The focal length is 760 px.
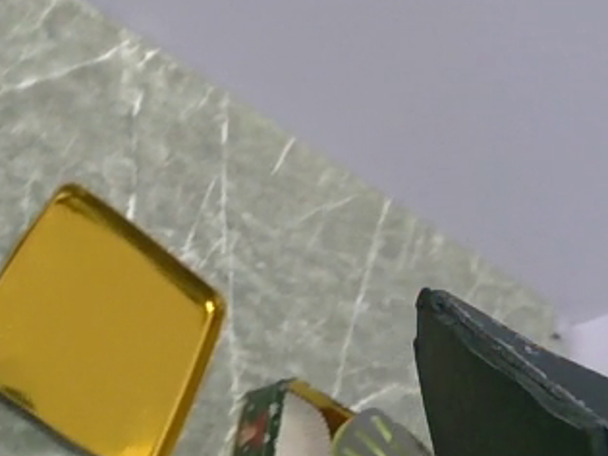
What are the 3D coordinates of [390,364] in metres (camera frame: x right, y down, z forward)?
(0.087, 0.138, 0.787)

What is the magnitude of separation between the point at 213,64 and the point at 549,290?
56.8 centimetres

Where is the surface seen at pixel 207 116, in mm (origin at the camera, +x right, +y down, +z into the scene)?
(-95, -109, 733)

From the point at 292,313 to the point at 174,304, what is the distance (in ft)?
0.449

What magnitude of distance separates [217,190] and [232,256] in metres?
0.065

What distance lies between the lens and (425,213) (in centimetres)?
92.3

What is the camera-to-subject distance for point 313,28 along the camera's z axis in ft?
2.300

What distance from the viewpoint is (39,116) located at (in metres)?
0.594

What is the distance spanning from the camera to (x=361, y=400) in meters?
0.736

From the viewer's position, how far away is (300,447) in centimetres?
62.0

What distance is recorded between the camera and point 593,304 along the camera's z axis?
1062 mm

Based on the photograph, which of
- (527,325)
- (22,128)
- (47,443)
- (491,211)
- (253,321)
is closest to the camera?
(47,443)

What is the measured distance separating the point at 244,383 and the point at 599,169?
0.456 meters

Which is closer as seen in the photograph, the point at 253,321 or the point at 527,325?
the point at 253,321

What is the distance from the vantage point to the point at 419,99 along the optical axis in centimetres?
76.8

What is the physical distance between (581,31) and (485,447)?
2.115 ft

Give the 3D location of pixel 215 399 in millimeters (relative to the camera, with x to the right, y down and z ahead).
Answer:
(-73, 139, 614)

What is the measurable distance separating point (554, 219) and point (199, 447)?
531mm

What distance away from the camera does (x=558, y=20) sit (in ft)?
2.219

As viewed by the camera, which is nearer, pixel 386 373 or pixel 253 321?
pixel 253 321

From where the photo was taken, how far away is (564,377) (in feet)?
0.332

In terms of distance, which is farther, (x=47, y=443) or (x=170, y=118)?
(x=170, y=118)

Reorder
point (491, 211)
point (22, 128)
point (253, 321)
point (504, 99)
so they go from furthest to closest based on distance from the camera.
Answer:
1. point (491, 211)
2. point (504, 99)
3. point (253, 321)
4. point (22, 128)
